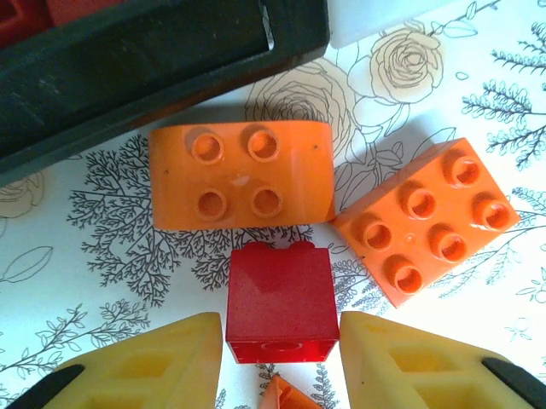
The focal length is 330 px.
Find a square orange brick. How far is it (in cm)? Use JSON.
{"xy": [241, 175], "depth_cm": 9.9}
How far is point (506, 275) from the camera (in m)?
0.122
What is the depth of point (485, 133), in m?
0.119
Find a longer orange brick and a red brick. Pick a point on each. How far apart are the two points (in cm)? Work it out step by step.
Longer orange brick: pixel (426, 221), depth ≈ 10.1 cm
Red brick: pixel (279, 298), depth ≈ 9.1 cm
Offset across the image ≈ 5.0 cm
Depth offset = 10.1 − 9.1 = 1.0 cm
Distance = √(offset across the image² + depth offset²) = √(5.0² + 1.0²) = 5.1 cm
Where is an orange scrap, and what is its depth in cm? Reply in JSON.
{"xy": [286, 396], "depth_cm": 12.0}
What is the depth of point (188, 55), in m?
0.079
